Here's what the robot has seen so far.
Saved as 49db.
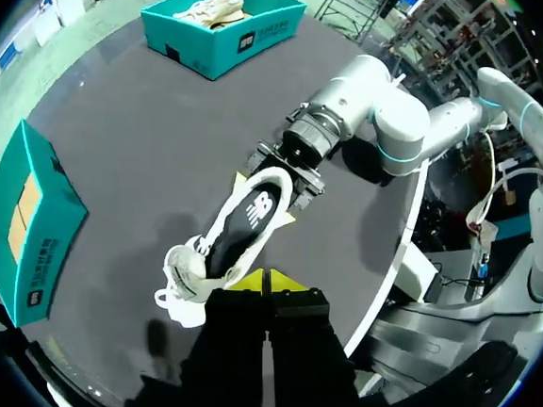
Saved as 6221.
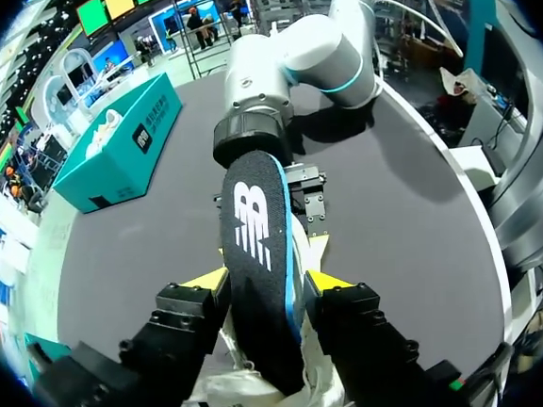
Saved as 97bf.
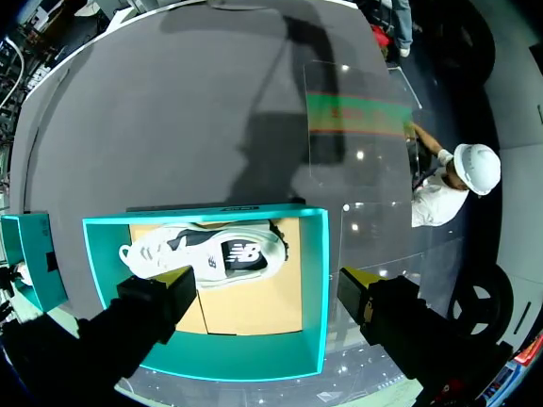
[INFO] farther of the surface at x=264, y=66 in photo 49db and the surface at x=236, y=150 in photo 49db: the surface at x=264, y=66 in photo 49db
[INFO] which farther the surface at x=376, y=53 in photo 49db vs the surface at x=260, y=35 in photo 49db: the surface at x=376, y=53 in photo 49db
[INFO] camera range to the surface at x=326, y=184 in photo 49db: 16 inches
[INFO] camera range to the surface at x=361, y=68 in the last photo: 15 inches
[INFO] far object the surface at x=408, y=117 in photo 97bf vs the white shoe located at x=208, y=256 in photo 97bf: the surface at x=408, y=117 in photo 97bf
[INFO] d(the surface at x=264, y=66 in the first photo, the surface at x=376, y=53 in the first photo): 109 inches
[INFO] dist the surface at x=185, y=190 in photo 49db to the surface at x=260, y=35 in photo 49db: 16 inches
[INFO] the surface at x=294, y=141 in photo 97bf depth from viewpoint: 15 inches
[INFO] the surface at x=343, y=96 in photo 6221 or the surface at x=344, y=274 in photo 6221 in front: the surface at x=344, y=274 in photo 6221
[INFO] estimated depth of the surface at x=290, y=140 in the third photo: 15 inches
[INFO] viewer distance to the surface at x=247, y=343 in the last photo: 14 inches
